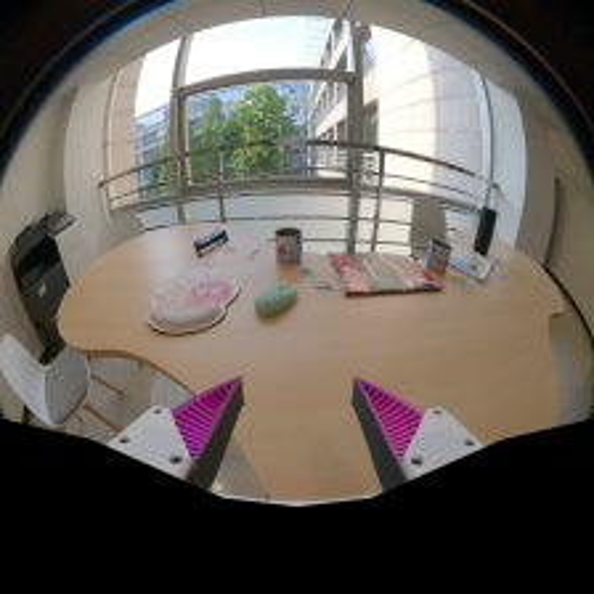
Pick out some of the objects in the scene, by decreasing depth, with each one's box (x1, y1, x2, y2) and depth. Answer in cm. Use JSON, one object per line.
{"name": "white chair", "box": [408, 196, 446, 260], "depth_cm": 140.7}
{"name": "white chair", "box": [98, 212, 146, 255], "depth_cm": 115.7}
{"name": "black bottle", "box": [475, 207, 499, 255], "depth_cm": 72.9}
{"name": "black stapler", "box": [194, 231, 228, 257], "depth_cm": 68.8}
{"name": "red magazine", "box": [329, 252, 443, 294], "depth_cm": 57.7}
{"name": "mug", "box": [276, 228, 302, 265], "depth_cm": 57.0}
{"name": "mug", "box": [424, 239, 451, 273], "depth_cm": 56.4}
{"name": "pink mouse pad", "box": [146, 268, 239, 334], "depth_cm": 47.5}
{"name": "green computer mouse", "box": [255, 284, 297, 318], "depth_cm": 44.9}

